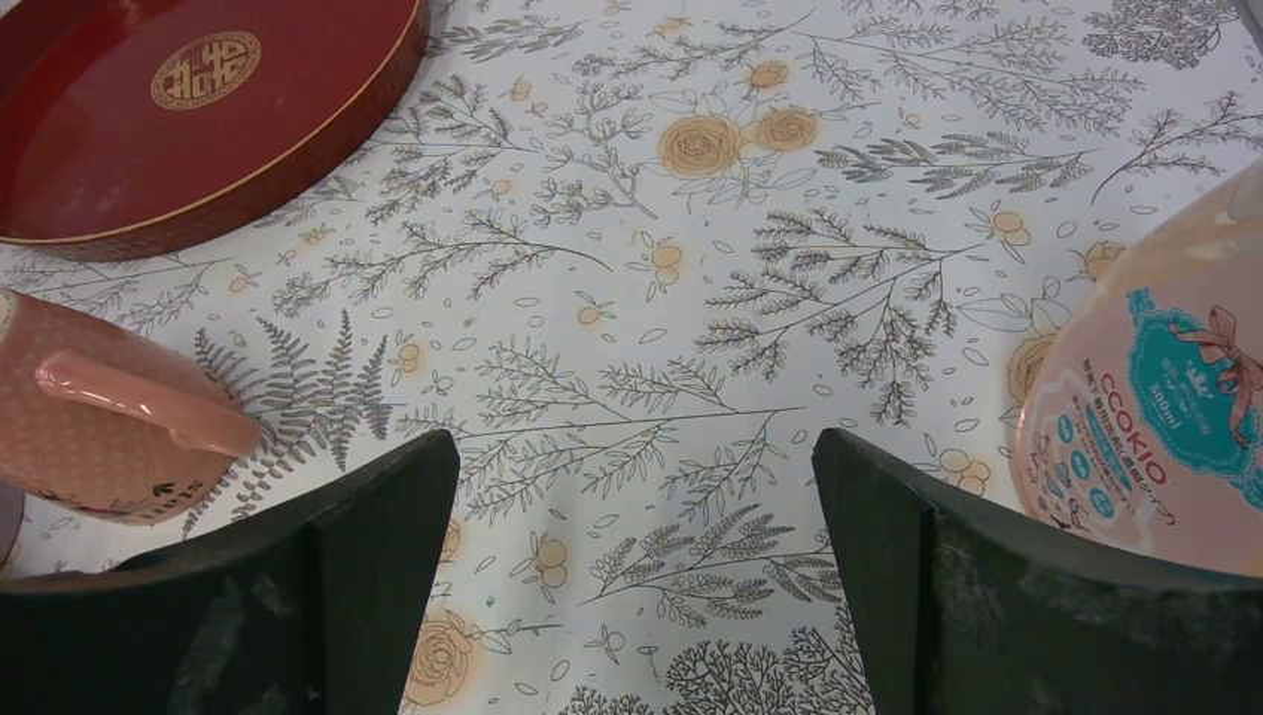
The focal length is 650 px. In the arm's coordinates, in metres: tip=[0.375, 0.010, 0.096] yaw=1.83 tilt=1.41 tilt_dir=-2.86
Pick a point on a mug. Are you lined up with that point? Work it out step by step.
Mug: pixel (124, 431)
Where the gripper would land if lowered vertically: (673, 542)
Error right in the image ≈ -0.185 m
Error up in the image ≈ 0.032 m
Image right, in the arm's axes = (cos(yaw), sin(yaw)) = (cos(1.83), sin(1.83)) = (-0.256, 0.967)
Image up, in the arm's axes = (-sin(yaw), cos(yaw)) = (-0.967, -0.256)
Move = error right × image right + error up × image up = -0.185 × (-0.256, 0.967) + 0.032 × (-0.967, -0.256) = (0.016, -0.187) m
Goal = tip + move = (0.375, 0.010) + (0.016, -0.187) = (0.391, -0.177) m
Length of the move = √(0.016² + (-0.187)²) = 0.188 m
Lined up (within 0.02 m)? 0.188 ≥ 0.02, so no
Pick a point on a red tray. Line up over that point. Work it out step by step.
Red tray: pixel (186, 105)
Where the gripper would land if lowered vertically: (673, 542)
Error right in the image ≈ -0.279 m
Error up in the image ≈ 0.263 m
Image right, in the arm's axes = (cos(yaw), sin(yaw)) = (cos(1.83), sin(1.83)) = (-0.256, 0.967)
Image up, in the arm's axes = (-sin(yaw), cos(yaw)) = (-0.967, -0.256)
Move = error right × image right + error up × image up = -0.279 × (-0.256, 0.967) + 0.263 × (-0.967, -0.256) = (-0.183, -0.337) m
Goal = tip + move = (0.375, 0.010) + (-0.183, -0.337) = (0.192, -0.327) m
Length of the move = √((-0.183)² + (-0.337)²) = 0.383 m
Lined up before the move (within 0.02 m)? 0.383 ≥ 0.02, so no
